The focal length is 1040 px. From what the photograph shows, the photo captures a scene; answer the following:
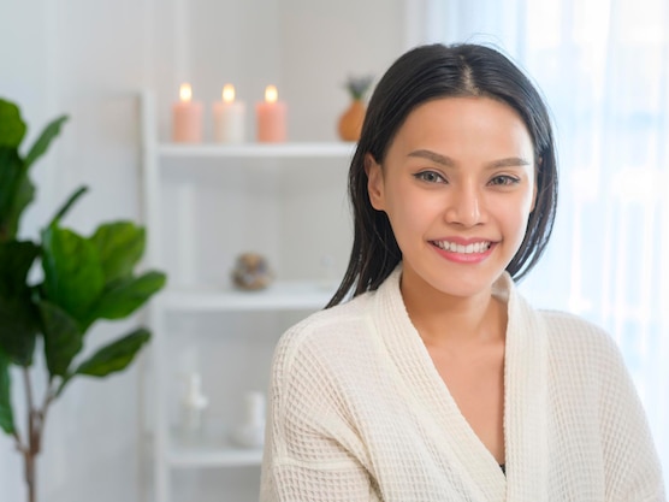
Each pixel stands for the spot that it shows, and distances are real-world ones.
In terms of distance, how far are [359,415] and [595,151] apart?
54.7 inches

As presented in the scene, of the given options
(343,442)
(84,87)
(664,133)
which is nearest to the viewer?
(343,442)

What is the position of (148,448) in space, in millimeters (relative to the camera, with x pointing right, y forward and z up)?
(-573, 3208, -608)

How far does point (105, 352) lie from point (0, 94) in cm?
73

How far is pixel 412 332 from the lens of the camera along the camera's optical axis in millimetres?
1350

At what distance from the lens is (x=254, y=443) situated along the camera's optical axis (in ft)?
9.83

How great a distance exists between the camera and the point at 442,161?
126 centimetres

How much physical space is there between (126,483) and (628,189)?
69.2 inches

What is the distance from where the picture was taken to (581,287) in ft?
8.19

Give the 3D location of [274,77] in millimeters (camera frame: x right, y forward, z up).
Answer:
(-201, 3516, 585)

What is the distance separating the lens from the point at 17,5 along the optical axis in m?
2.72

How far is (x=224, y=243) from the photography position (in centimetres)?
338

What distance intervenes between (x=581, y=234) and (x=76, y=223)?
1.40m

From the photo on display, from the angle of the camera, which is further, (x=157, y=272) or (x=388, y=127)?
(x=157, y=272)

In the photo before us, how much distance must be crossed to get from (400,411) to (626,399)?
316mm

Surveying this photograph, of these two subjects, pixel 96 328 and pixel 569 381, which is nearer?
pixel 569 381

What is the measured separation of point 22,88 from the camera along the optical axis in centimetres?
277

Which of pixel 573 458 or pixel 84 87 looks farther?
pixel 84 87

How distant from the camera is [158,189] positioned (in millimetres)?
3046

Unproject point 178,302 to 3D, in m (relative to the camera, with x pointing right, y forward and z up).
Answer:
(-0.44, 2.92, -0.14)

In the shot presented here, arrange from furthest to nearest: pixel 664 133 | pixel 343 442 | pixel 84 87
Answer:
pixel 84 87 > pixel 664 133 > pixel 343 442

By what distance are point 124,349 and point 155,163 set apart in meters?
0.61

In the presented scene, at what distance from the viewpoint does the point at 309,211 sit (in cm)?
353
